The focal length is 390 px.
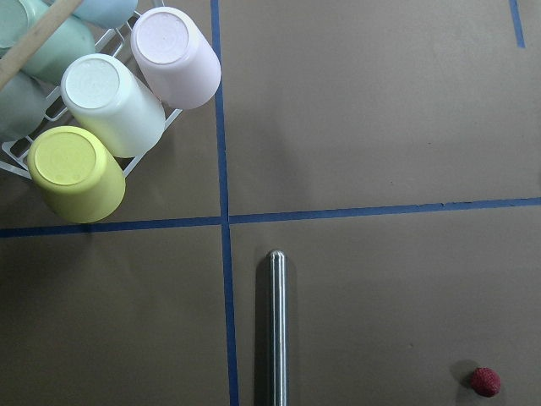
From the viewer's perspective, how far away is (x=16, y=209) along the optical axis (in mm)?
452

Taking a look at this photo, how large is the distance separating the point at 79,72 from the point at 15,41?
0.209 feet

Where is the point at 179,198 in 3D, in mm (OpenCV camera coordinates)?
(-108, -8, 464)

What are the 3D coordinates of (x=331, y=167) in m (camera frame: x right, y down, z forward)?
(0.074, -0.046, 0.480)

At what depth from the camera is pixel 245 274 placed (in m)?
0.455

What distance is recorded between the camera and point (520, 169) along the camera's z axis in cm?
49.2

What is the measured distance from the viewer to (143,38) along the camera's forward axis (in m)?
0.327

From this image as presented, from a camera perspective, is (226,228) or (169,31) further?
(226,228)

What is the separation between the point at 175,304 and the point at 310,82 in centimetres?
31.4

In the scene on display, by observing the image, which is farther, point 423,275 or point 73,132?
point 423,275

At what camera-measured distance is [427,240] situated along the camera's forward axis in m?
0.473

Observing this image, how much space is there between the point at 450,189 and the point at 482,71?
0.545 feet

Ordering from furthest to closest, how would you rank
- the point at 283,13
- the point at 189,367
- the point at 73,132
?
the point at 283,13, the point at 189,367, the point at 73,132

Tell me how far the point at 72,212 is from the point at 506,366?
49.6 centimetres

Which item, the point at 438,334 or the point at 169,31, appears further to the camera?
the point at 438,334

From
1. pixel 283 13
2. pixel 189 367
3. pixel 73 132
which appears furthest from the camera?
pixel 283 13

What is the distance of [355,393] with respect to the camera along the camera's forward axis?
0.443 meters

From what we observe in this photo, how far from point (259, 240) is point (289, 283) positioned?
0.061 m

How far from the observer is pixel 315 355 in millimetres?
446

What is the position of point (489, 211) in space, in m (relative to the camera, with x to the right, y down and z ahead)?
(0.269, 0.008, 0.482)

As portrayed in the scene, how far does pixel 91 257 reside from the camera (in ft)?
1.473

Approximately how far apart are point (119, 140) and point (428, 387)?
0.423 m

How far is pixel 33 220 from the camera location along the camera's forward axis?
0.451m
